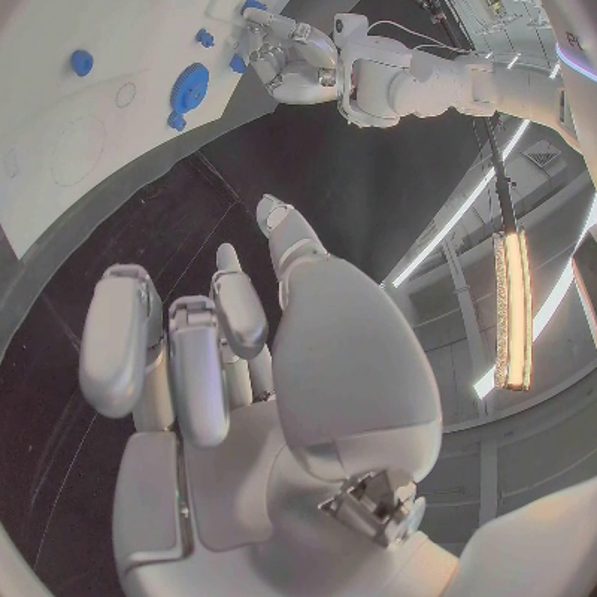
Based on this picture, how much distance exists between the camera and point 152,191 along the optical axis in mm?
586

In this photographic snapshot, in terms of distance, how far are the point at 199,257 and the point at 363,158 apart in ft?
3.030

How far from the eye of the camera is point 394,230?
3.964 ft

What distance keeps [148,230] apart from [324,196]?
34.40 inches

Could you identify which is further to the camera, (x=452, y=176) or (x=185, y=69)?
(x=452, y=176)

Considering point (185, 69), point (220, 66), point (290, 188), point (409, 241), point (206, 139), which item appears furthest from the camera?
point (409, 241)

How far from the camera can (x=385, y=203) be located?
1.108m

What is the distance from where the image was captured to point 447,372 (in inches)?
88.10

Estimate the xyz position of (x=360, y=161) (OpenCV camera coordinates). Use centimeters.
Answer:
(34.4, -58.8, 96.6)

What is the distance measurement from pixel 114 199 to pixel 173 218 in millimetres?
552

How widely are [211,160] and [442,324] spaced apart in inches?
119.95

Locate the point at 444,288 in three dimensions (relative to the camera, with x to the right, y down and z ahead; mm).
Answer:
(2084, -76, 2463)

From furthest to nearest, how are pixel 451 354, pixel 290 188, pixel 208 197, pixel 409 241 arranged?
pixel 451 354, pixel 409 241, pixel 290 188, pixel 208 197

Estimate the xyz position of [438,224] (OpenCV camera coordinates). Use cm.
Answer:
(201.1, -80.7, 241.4)

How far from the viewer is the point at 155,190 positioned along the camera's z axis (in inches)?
23.46

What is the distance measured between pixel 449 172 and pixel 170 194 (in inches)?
62.87

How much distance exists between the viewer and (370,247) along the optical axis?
125.6 cm

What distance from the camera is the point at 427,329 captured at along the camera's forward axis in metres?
2.529

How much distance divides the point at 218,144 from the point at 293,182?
41.4 cm

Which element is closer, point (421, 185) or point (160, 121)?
point (160, 121)

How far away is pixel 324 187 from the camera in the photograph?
1.021 meters

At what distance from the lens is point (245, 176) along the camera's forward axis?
0.919 m

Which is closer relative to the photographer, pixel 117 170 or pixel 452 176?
pixel 117 170
